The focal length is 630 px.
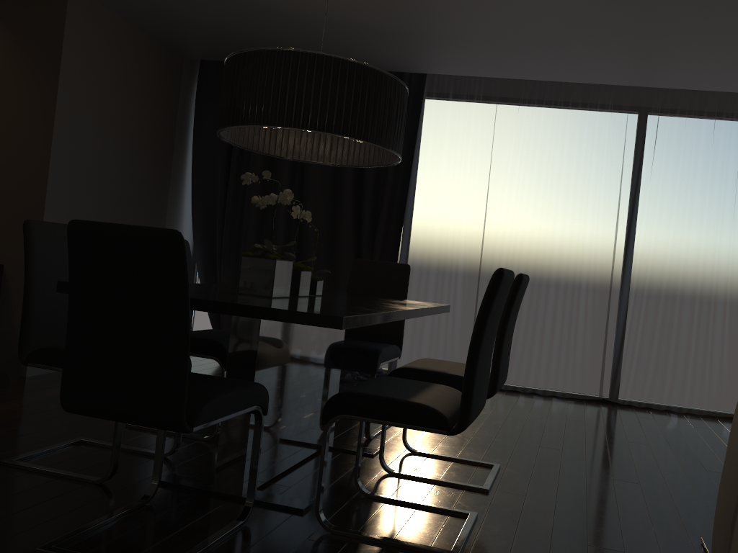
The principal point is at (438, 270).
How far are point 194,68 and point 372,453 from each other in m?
4.00

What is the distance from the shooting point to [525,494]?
278cm

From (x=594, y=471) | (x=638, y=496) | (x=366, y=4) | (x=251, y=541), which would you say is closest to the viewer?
(x=251, y=541)

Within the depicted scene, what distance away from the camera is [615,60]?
433 centimetres

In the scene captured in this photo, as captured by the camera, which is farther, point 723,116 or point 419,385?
point 723,116

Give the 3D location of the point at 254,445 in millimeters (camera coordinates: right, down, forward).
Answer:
(-646, 612, 2215)

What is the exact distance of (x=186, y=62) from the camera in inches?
212

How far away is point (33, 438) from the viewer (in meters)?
2.82

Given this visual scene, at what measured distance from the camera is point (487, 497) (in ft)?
8.80

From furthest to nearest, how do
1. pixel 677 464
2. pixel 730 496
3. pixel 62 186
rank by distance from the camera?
pixel 62 186 → pixel 677 464 → pixel 730 496

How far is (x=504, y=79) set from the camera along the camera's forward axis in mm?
5412

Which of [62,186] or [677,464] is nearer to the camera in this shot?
[677,464]

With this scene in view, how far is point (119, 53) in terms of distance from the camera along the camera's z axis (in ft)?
14.9

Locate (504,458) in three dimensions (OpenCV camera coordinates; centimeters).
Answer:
(34, 98, 331)

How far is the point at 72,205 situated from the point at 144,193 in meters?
0.79

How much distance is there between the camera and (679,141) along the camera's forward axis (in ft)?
17.0

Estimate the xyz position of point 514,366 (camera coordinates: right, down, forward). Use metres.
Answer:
(0.64, 0.82, 5.34)

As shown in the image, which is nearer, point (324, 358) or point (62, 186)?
point (324, 358)

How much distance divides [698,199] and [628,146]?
71 centimetres

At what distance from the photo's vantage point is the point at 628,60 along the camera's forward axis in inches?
169

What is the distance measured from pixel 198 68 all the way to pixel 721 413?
5.31 metres

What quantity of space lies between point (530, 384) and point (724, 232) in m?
2.01

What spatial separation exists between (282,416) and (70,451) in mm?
936
